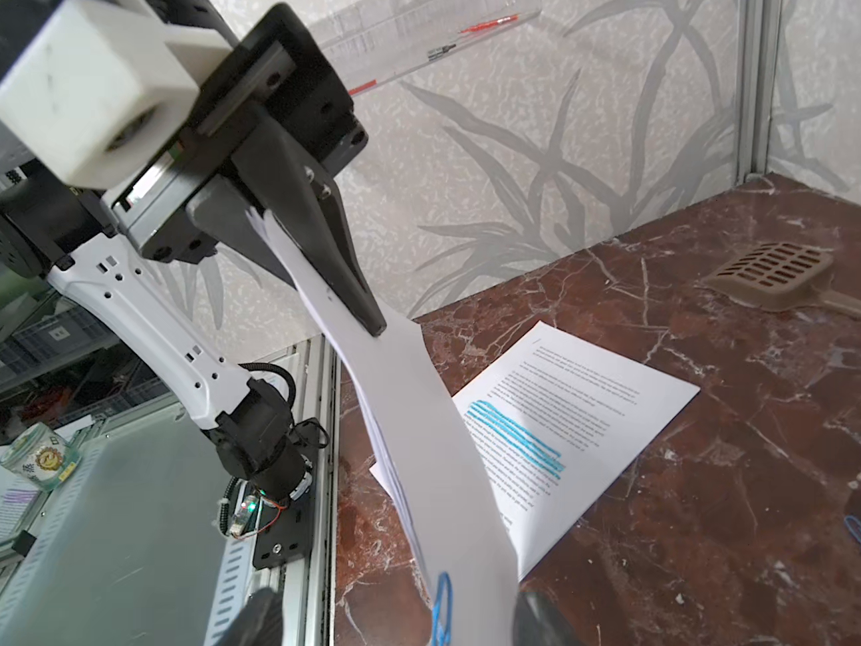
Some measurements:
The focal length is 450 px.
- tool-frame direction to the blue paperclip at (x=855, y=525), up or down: down
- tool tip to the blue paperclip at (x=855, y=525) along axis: 17.9 centimeters
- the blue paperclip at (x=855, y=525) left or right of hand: right
